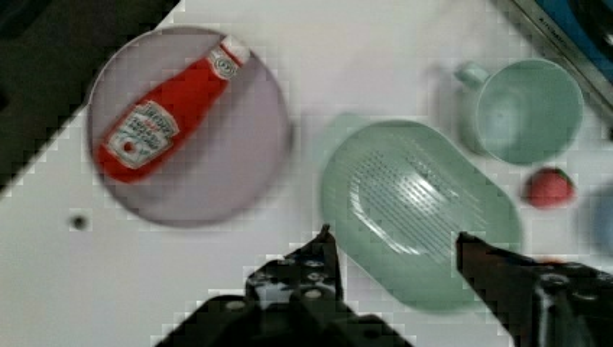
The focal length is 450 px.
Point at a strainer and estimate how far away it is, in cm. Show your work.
Pixel: (415, 210)
Edges: (367, 271), (467, 161)
Size in the image = √((467 − 367)² + (271 − 161)²) = 149 px
Real size ≈ 18.6 cm
Depth = focal length × real size / size in the image = 450 × 18.6 / 149 = 56.2 cm
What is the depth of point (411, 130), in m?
0.56
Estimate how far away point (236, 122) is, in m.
0.56
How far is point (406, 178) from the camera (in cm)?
57.1
